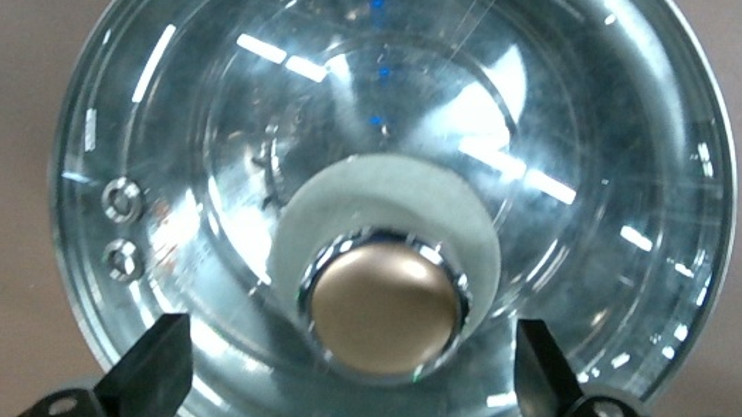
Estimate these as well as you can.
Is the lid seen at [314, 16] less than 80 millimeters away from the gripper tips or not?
No
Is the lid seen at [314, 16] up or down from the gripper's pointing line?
Up
